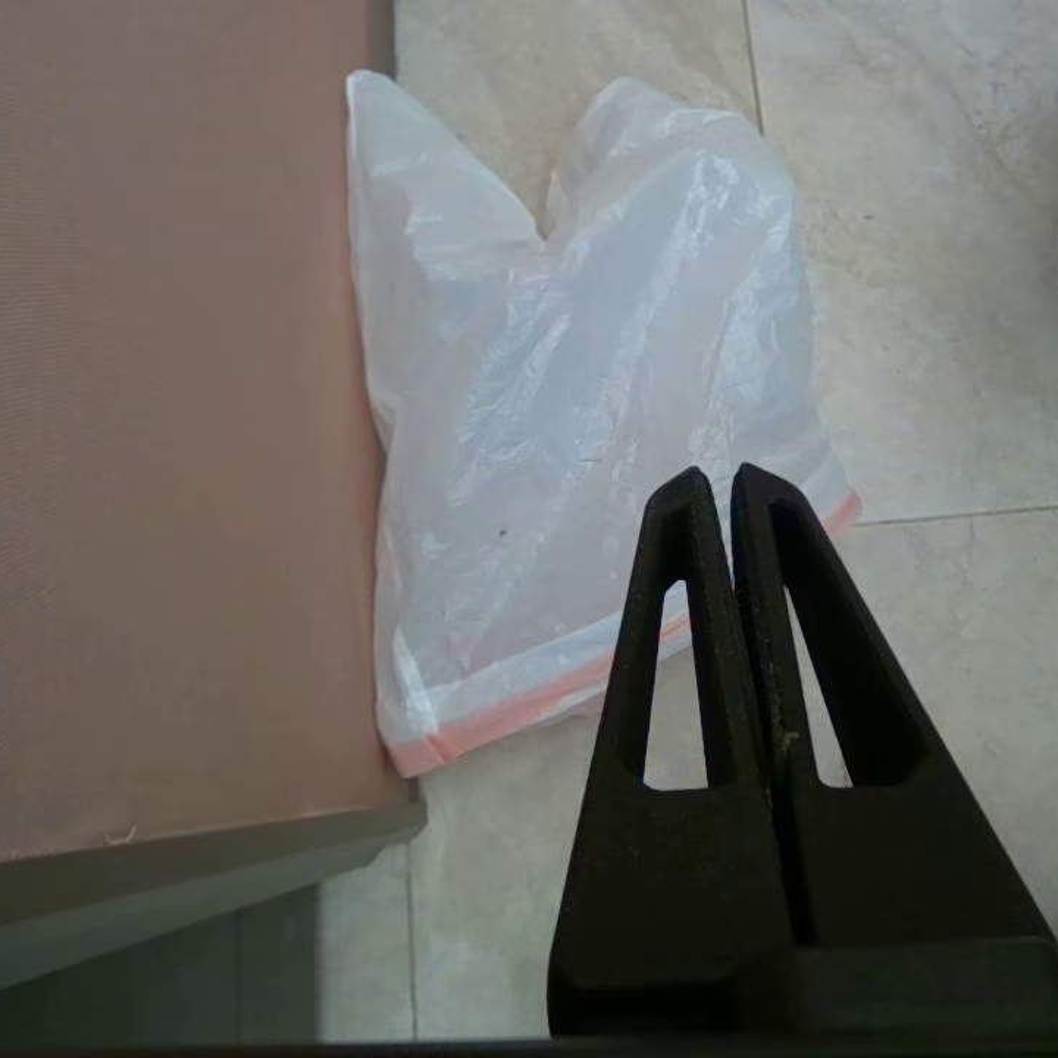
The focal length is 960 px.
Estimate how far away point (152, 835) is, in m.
0.328
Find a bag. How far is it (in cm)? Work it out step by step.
Location: (588, 354)
Edges: (378, 424), (811, 400)
Size in pixels = √((811 - 378)² + (424 - 400)²) = 434 px
True size ≈ 26.9 cm
Distance = focal length × true size / size in pixels = 960 × 26.9 / 434 = 59.5 cm
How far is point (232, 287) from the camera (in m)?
0.423
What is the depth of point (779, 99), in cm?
79.5
